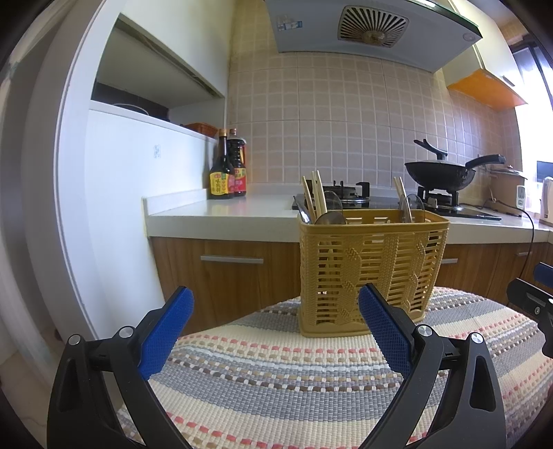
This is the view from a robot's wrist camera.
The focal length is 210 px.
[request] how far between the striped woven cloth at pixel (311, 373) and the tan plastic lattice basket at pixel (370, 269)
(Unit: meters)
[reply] 0.128 meters
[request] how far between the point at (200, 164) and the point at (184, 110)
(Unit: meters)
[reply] 0.471 meters
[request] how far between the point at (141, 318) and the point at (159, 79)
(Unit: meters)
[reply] 0.831 meters
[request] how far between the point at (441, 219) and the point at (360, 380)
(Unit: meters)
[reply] 0.214 meters
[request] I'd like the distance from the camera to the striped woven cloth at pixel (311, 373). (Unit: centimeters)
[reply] 18.4 centimeters
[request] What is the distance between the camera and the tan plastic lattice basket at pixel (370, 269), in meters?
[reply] 0.209 meters
